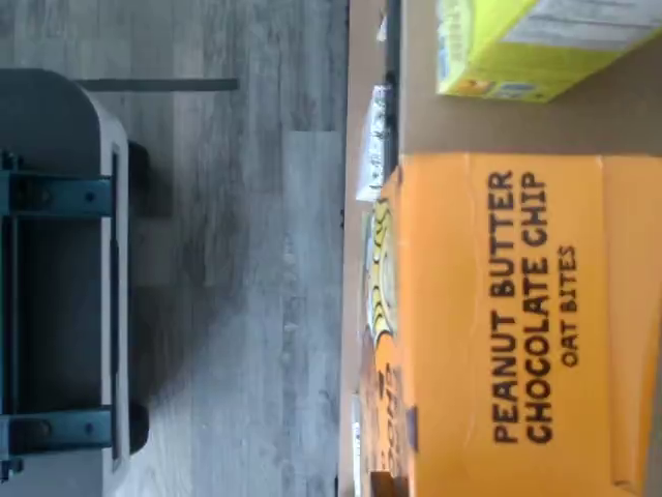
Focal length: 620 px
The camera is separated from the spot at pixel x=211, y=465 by 38.9 inches.
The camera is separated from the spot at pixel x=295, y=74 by 39.4 inches.
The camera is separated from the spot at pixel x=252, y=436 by 39.0 inches.
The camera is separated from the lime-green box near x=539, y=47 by 8.2 inches.
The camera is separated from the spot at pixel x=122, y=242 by 28.7 inches.
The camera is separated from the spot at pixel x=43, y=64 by 39.1 inches.
